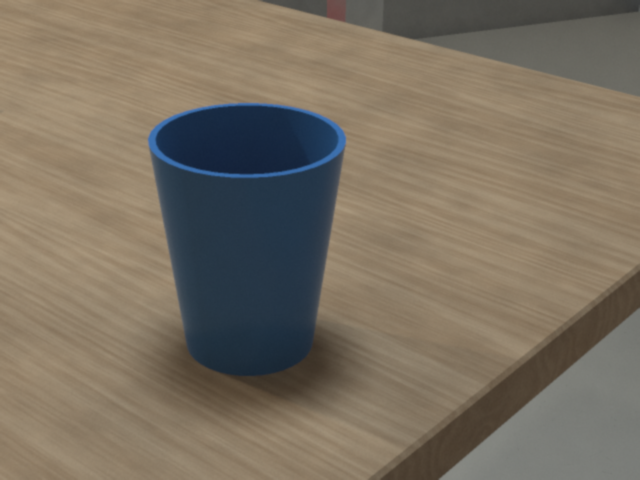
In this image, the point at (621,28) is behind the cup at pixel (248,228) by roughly 372.0 centimetres.
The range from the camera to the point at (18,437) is 43.8 centimetres.
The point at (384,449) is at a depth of 43.5 centimetres.
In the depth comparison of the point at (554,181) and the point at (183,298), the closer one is the point at (183,298).
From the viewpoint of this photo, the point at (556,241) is 59.6 centimetres away.
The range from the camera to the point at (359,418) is 45.3 centimetres.
